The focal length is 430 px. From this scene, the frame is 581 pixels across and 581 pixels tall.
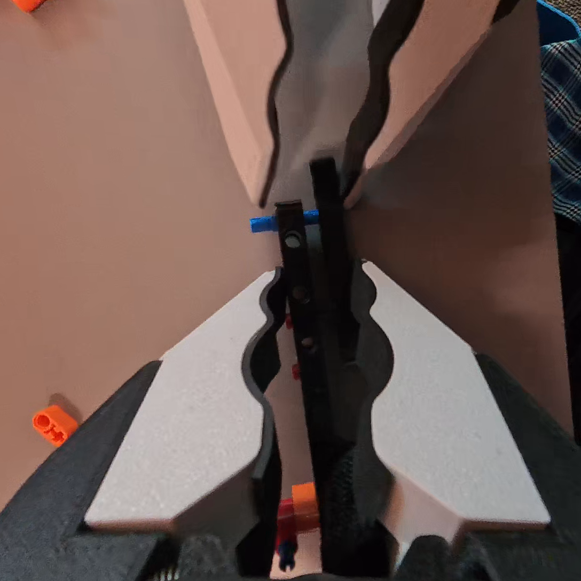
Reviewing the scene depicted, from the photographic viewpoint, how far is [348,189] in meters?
0.138

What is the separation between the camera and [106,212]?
0.164 m

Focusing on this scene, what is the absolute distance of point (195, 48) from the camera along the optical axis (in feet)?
0.514

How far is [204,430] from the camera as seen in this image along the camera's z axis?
77mm

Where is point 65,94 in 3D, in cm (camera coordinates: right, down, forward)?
(-7.9, -6.9, 16.4)

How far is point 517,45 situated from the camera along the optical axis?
0.142 meters

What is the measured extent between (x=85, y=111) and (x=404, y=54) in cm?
11.6

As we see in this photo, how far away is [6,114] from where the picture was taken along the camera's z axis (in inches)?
6.57

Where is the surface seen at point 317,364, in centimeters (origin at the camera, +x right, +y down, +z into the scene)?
(0.9, 2.3, 13.2)

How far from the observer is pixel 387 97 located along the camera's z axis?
0.113m

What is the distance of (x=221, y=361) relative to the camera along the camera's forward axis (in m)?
0.093

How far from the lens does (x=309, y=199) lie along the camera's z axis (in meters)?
0.154

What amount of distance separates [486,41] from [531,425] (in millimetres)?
130

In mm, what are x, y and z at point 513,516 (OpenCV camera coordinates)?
(33, 33, 59)
